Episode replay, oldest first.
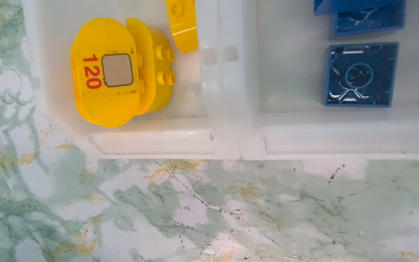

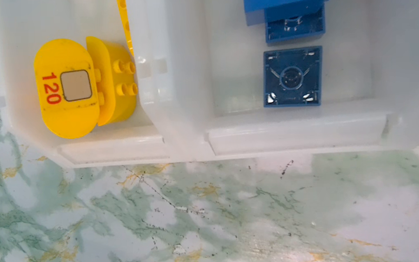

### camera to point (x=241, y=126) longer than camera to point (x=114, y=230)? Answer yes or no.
No.

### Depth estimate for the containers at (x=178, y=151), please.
~18.2 cm.

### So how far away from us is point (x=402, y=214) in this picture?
~19.5 cm.

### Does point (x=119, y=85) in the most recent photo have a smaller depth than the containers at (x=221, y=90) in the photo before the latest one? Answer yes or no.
No.

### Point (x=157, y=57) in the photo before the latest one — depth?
~18.9 cm.

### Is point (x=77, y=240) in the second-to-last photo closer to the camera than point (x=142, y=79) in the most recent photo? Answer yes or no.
No.

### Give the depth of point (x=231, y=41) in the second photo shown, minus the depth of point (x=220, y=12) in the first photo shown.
7.6 cm.

